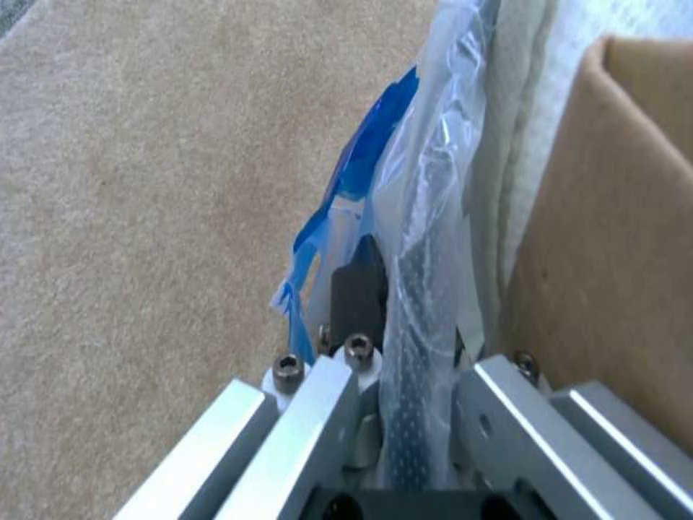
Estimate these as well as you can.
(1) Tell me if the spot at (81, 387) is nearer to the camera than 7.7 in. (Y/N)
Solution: N
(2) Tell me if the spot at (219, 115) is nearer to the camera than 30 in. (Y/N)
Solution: Y
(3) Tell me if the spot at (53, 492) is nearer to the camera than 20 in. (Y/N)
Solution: Y
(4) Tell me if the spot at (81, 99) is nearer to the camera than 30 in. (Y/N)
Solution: Y
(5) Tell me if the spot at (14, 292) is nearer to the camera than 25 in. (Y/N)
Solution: Y
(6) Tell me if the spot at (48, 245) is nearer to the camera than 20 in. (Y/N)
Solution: Y
